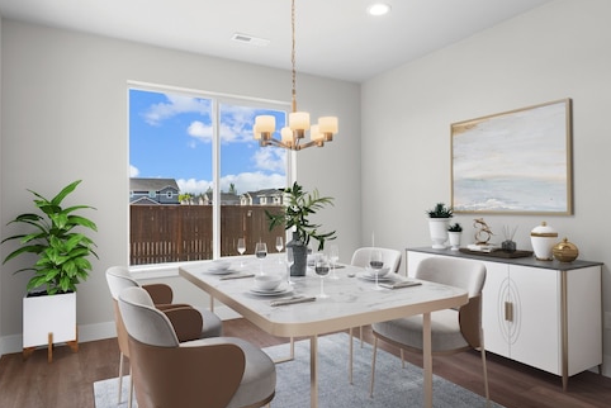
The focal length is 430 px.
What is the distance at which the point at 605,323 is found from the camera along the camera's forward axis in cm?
294

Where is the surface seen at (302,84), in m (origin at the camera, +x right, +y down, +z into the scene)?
(-0.03, -1.39, 5.02)

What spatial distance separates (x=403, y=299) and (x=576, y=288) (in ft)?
5.24

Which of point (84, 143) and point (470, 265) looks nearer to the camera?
point (470, 265)

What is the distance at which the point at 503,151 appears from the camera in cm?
361

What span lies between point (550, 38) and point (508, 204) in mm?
1313

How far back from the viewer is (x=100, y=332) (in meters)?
3.86

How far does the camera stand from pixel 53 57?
3.75 metres

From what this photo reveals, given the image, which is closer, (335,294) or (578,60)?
(335,294)

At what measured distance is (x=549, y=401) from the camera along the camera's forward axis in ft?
8.38

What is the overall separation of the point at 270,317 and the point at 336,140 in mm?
3807

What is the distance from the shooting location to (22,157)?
11.9ft

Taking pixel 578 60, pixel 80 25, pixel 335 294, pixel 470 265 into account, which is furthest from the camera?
pixel 80 25

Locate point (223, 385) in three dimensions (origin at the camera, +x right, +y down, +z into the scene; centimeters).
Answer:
(-31, 69, 159)

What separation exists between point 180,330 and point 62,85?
2682 millimetres

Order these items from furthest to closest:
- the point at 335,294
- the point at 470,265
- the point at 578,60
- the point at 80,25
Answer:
1. the point at 80,25
2. the point at 578,60
3. the point at 470,265
4. the point at 335,294

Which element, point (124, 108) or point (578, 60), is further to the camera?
point (124, 108)

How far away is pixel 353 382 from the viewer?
2844 mm

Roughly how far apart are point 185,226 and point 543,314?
3.33 metres

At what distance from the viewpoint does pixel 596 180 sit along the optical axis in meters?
2.99

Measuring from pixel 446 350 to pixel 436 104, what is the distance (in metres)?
2.72

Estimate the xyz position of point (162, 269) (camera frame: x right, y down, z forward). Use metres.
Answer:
(-1.40, 0.65, 4.19)

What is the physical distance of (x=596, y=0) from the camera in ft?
9.86
